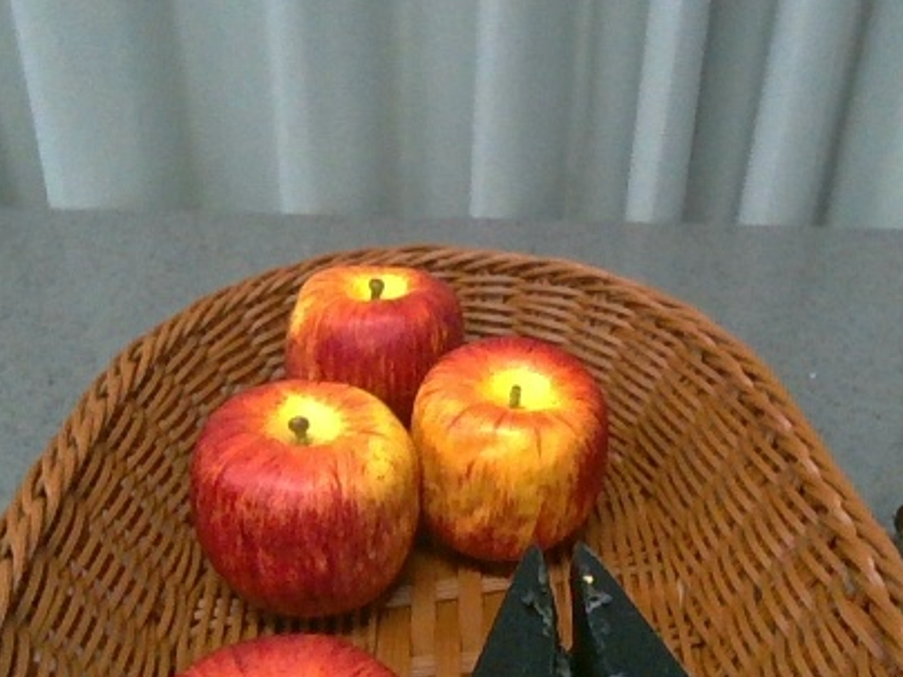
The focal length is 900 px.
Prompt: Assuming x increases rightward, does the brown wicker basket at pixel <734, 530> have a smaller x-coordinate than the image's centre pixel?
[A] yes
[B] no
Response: [B]

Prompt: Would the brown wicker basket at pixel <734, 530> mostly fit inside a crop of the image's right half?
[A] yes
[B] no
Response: [A]

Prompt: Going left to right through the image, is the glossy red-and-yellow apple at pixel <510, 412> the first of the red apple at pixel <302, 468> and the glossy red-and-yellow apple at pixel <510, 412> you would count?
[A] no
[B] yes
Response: [A]

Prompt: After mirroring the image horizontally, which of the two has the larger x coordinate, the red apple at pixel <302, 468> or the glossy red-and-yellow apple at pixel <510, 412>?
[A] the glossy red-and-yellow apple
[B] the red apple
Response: [B]

